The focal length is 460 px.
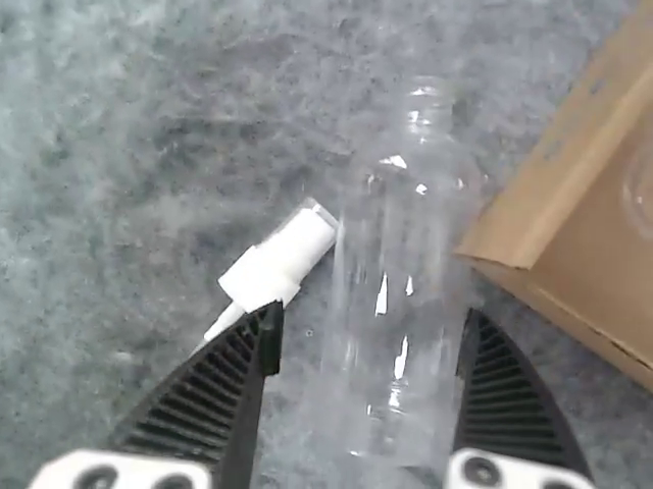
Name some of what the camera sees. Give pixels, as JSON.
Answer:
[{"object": "box", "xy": [571, 204]}, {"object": "clear bottle", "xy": [393, 306]}]

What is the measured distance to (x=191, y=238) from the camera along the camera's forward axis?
16.5 centimetres

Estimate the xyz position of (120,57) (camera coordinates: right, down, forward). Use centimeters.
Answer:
(-7.6, -6.6, 16.3)

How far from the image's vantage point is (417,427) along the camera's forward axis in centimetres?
16.5

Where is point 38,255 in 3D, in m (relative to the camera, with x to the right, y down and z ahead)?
(-0.108, 0.004, 0.168)

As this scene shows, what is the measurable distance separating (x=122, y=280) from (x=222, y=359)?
8.0 centimetres

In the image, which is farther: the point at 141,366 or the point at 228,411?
the point at 141,366

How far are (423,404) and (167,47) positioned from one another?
0.156 meters

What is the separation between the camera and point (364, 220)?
162 millimetres

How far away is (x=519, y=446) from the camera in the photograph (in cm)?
8.3

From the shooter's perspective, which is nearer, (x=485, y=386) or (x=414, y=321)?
(x=485, y=386)

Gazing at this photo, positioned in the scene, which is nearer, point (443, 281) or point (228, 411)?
point (228, 411)

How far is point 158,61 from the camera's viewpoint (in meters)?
0.163

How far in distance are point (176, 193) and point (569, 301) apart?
5.77 inches

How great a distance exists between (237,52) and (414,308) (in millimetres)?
110

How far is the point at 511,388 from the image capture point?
0.098 meters

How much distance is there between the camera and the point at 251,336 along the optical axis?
11.6cm

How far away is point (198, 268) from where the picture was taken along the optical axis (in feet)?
0.544
